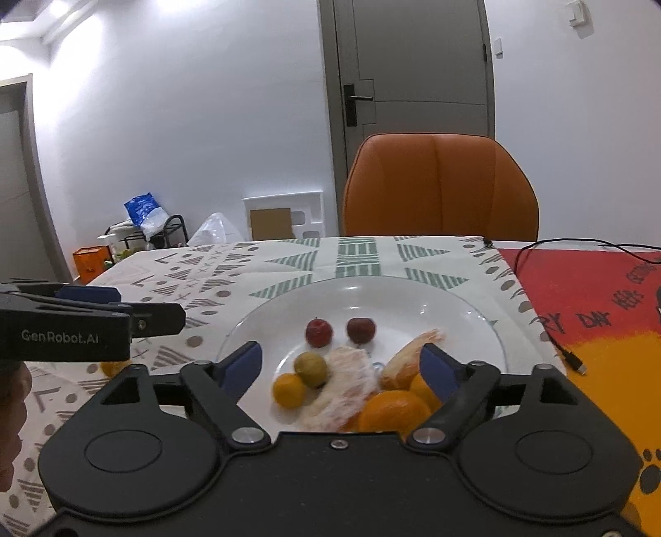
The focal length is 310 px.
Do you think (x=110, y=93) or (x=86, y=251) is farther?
(x=86, y=251)

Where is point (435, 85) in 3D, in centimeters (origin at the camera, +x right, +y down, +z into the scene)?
(49.0, -96.0, 131.3)

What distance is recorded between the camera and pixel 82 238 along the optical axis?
1.91 metres

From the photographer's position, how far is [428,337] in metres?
0.23

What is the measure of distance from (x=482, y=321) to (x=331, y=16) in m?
1.68

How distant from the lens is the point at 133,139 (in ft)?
5.09

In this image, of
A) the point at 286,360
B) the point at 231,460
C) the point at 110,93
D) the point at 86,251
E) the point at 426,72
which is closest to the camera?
the point at 231,460

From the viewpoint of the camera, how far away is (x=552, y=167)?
2.963 feet

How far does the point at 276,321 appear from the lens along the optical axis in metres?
0.26

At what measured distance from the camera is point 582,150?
0.69 meters

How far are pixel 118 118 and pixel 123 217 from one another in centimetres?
72.1

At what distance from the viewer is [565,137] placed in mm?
770

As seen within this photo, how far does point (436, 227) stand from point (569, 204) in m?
0.59

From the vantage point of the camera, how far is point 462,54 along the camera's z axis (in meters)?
1.21

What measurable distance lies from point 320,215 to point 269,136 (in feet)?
1.71

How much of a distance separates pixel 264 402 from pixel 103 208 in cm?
240.3

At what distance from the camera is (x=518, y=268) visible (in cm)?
36.7

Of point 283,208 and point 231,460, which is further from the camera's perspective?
point 283,208

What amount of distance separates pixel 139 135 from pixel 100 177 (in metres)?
0.52

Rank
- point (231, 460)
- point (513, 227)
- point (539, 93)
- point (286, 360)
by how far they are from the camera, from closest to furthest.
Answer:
point (231, 460) → point (286, 360) → point (513, 227) → point (539, 93)

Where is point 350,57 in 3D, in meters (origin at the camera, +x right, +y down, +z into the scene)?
(0.057, -1.095, 1.292)

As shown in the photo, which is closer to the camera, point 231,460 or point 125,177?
point 231,460

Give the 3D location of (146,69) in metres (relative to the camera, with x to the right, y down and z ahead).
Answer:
(-1.208, -1.274, 1.329)
